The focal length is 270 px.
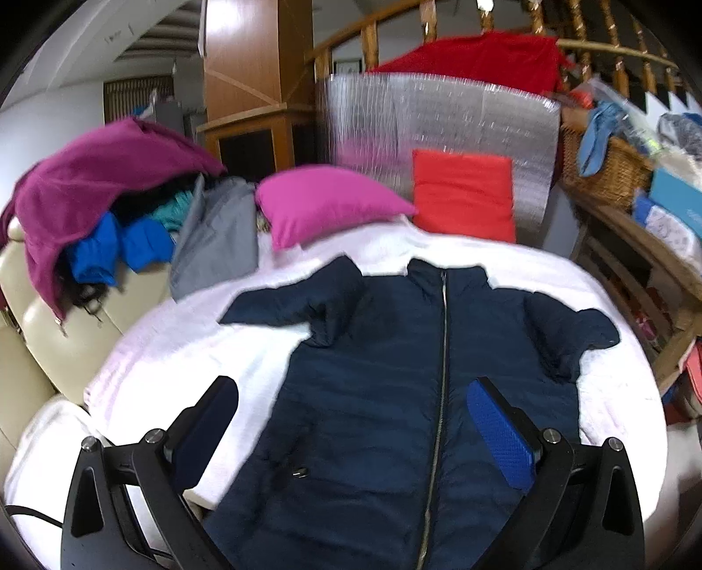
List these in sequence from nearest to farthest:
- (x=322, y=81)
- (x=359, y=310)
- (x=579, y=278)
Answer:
1. (x=359, y=310)
2. (x=579, y=278)
3. (x=322, y=81)

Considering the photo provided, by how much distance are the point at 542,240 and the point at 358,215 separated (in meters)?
0.912

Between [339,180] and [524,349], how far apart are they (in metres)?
0.585

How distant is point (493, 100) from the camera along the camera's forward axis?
692 millimetres

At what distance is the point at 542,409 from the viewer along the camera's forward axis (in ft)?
0.951

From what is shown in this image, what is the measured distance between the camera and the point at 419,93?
0.764m

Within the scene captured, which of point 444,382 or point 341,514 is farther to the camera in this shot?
point 444,382

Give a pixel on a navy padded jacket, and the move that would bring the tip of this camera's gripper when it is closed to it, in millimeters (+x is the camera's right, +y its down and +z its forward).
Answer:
(395,395), offset (61, 94, 217)

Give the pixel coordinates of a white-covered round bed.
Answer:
[176, 351]

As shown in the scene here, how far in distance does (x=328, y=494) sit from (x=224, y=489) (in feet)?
0.472

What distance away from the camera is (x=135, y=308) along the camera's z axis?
497mm

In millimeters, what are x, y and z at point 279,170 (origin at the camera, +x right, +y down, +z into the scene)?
(-272, -498, 919)

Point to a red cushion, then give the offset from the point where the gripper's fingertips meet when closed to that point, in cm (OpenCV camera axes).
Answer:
(465,197), offset (40.3, -39.5, 70.3)

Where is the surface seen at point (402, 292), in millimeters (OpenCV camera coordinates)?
(103, -17, 522)

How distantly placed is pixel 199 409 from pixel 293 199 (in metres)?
0.613

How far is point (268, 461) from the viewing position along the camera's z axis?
27.6cm

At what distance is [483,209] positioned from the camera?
815mm

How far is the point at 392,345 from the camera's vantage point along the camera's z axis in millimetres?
423

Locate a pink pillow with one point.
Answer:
[325,206]

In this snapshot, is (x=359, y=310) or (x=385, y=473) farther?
(x=359, y=310)

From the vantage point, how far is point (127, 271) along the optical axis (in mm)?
482

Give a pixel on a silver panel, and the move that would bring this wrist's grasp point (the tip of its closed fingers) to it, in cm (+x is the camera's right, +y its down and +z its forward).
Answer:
(439, 119), offset (33.9, -72.9, 68.7)
